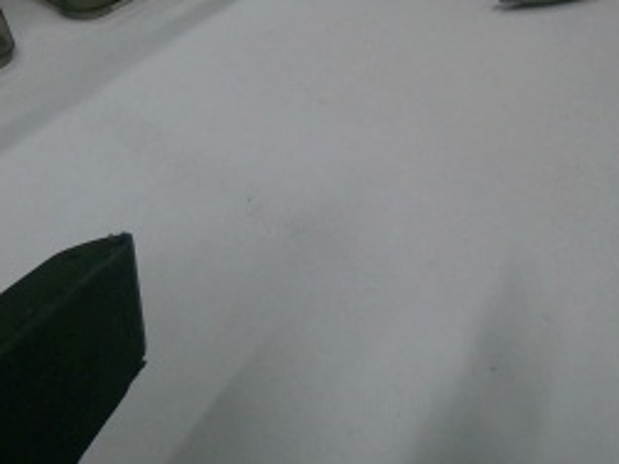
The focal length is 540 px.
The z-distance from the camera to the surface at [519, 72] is 20.9 cm.
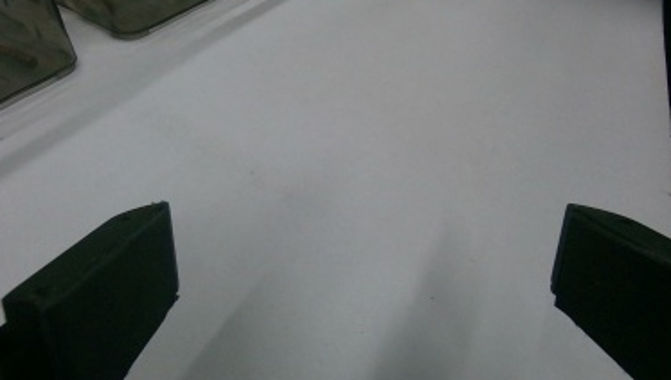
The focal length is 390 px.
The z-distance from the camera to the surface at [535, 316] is 13.5 cm.
